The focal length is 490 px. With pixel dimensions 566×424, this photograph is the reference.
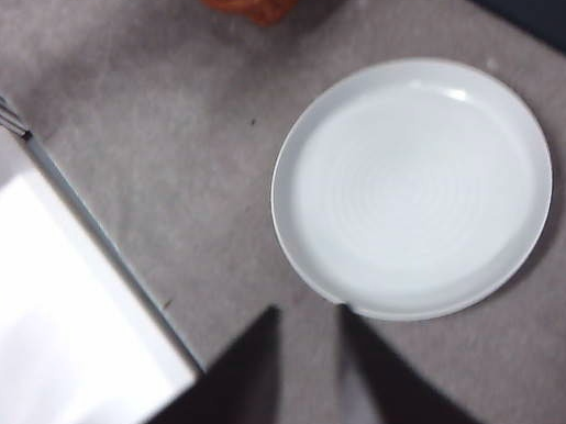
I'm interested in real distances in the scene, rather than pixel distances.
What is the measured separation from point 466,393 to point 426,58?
24.1 centimetres

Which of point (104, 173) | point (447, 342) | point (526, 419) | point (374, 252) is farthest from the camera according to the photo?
point (104, 173)

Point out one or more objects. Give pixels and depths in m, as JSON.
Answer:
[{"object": "tray", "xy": [556, 4], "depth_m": 0.348}, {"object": "plate", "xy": [414, 187], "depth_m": 0.341}]

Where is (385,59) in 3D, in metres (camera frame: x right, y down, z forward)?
(0.081, -0.121, 0.388)

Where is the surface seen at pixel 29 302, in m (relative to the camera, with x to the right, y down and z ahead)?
(-0.210, 0.075, 0.425)

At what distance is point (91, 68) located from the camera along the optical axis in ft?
1.645

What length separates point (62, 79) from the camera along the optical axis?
0.510 metres

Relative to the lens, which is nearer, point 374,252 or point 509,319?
point 509,319

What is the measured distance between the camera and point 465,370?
295 mm

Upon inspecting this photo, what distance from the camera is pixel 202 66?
45.2 cm

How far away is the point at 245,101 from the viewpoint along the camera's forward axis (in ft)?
1.385

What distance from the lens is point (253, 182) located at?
39.2cm

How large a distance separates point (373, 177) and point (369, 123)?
44 millimetres

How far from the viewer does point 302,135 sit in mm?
377

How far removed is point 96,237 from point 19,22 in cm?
30.7

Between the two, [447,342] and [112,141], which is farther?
[112,141]

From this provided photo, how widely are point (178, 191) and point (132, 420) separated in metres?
0.173

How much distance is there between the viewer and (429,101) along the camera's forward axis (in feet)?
1.173
